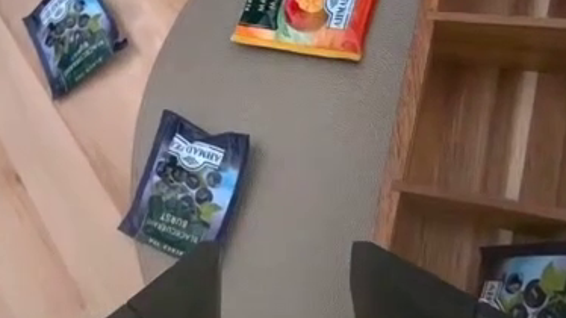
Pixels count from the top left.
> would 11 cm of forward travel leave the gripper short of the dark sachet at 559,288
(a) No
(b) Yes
(a)
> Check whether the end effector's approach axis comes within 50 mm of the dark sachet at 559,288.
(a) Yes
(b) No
(b)
